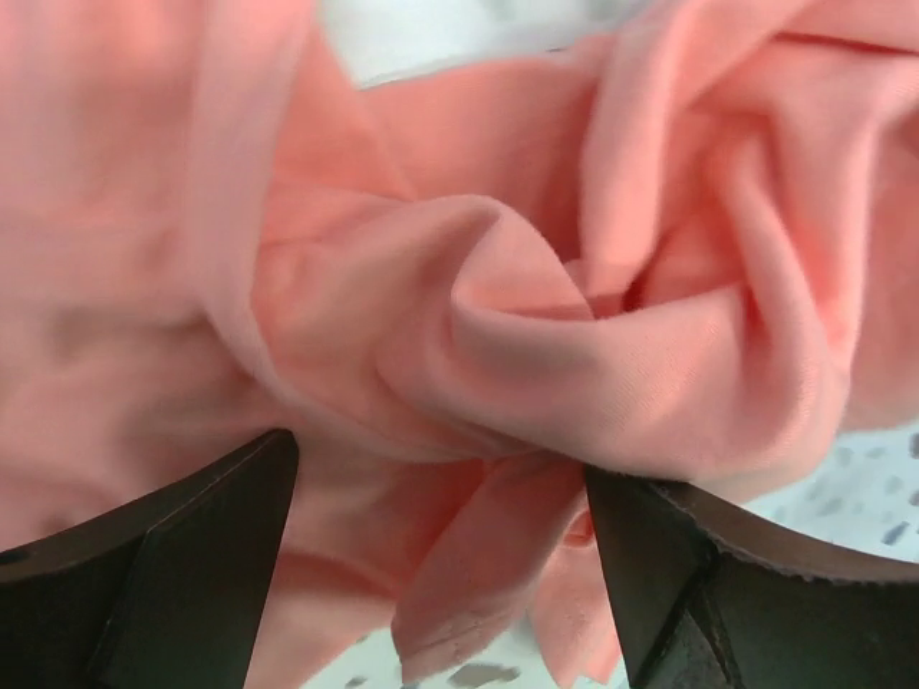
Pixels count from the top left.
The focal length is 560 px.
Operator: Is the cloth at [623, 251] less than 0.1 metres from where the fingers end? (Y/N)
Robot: Y
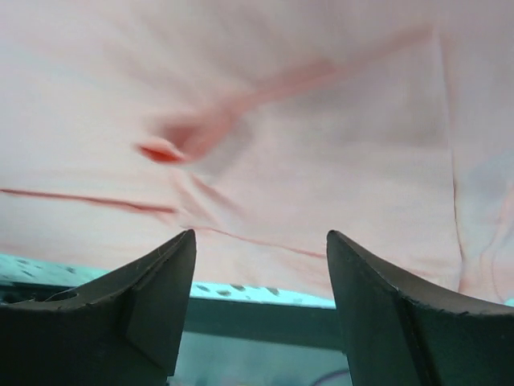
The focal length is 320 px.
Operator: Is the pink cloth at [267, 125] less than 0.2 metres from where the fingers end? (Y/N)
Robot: Y
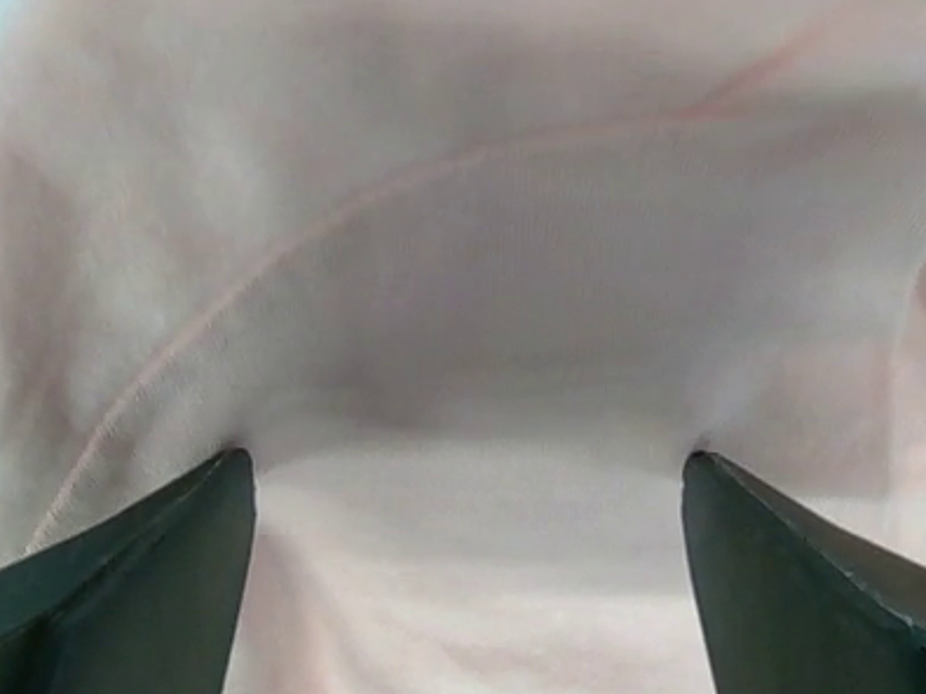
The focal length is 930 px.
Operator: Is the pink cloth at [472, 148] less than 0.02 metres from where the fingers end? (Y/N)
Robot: N
